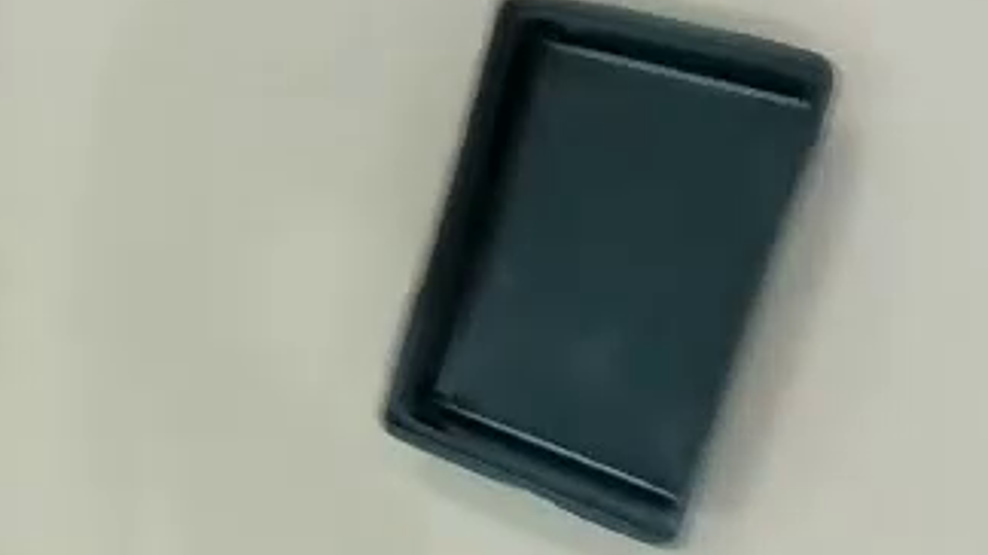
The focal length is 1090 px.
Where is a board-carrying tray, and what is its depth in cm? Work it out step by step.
Location: (635, 144)
Endpoints: (536, 492), (674, 21)
Size in pixels = √((674 − 536)² + (492 − 21)²) = 491 px
True size ≈ 19.0 cm
Depth = focal length × true size ÷ size in pixels = 1090 × 19.0 ÷ 491 = 42.2 cm
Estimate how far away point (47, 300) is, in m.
0.601
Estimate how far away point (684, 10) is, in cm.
40.5
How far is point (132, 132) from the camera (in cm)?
56.2
